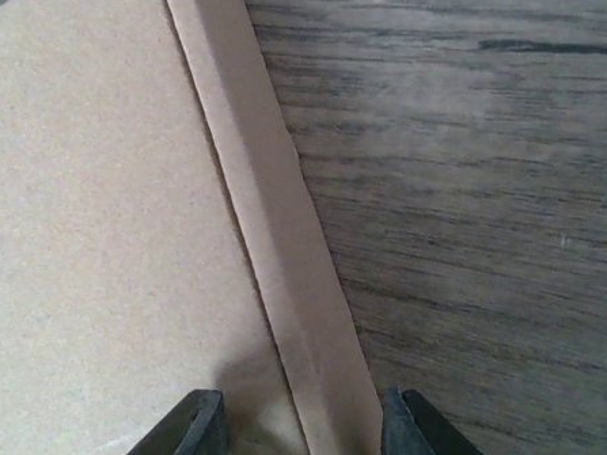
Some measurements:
Q1. Depth estimate for pixel [348, 226], please. No need to be exact.
A1. 12 cm

Q2. Tell me the distance between the camera and pixel [530, 35]. No need to be exact.
A2. 10 cm

Q3. Say the depth of pixel [524, 126]. No need to be exact.
A3. 10 cm

